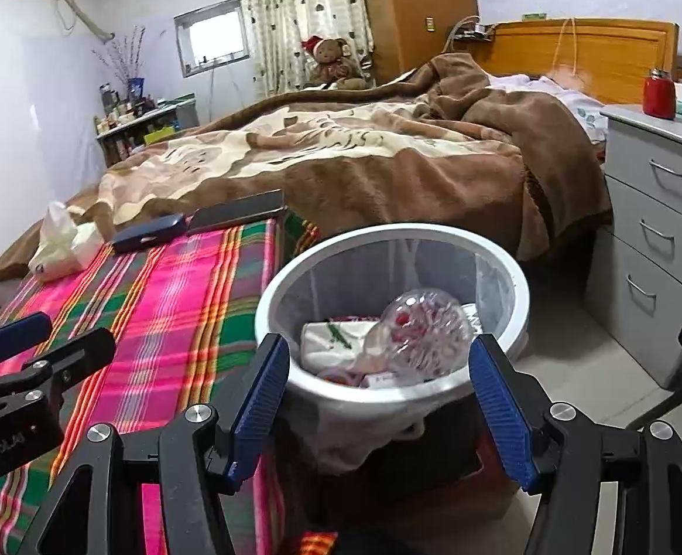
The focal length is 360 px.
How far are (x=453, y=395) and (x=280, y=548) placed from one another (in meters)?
0.17

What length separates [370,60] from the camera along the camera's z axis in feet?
7.62

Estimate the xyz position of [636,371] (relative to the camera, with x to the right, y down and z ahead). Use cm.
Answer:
(71.0, 24.9, 64.0)

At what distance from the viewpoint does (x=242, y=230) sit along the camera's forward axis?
19.23 inches

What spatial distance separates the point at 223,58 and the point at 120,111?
2.936ft

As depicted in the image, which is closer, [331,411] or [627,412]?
[331,411]

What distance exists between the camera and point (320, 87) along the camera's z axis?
2.29 meters

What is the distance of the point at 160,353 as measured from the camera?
11.95 inches

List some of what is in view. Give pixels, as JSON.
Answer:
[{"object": "white bin", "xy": [507, 326]}]

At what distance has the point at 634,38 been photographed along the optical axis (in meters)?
0.63

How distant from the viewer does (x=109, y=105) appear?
2.13 meters

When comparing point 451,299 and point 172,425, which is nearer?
point 172,425

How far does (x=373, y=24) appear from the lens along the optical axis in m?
2.07

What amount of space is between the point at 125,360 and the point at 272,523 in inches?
8.42

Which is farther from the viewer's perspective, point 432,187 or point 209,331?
point 432,187

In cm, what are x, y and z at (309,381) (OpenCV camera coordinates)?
(-2.2, 7.1, 24.0)

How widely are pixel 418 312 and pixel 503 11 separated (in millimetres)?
1968

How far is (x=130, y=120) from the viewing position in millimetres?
2123
